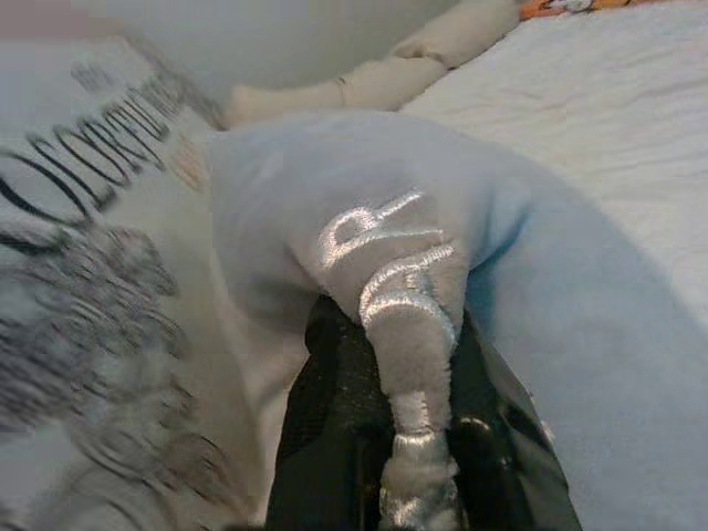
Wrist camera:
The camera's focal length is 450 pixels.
The depth of point (53, 283) is 20.2 cm.
The camera sees point (513, 53) at a depth of 90.8 cm.
The camera sees point (513, 402) at a depth of 6.1 cm.
The estimated depth of point (105, 136) from the camera is 36.5 cm.
Of point (23, 93) and point (42, 266), the one farther from the camera is point (23, 93).
In the real scene, point (513, 53) and point (167, 310) are separated by 90.3 cm, point to point.
